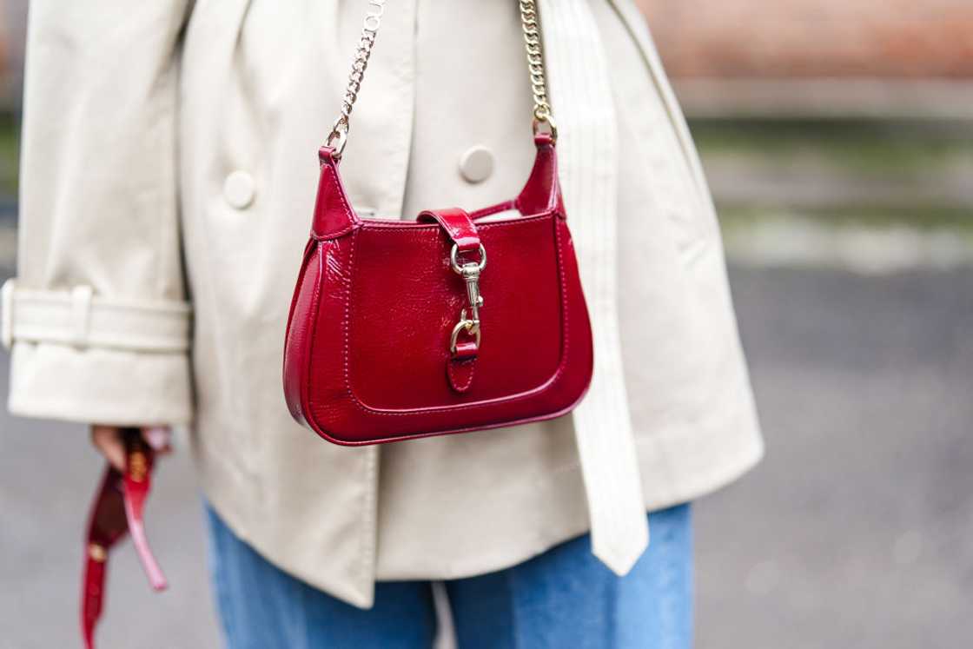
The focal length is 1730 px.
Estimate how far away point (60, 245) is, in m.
1.236
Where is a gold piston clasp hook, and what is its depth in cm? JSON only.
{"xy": [471, 296], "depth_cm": 107.5}
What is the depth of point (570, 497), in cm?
120.9
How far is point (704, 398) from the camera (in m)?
1.260
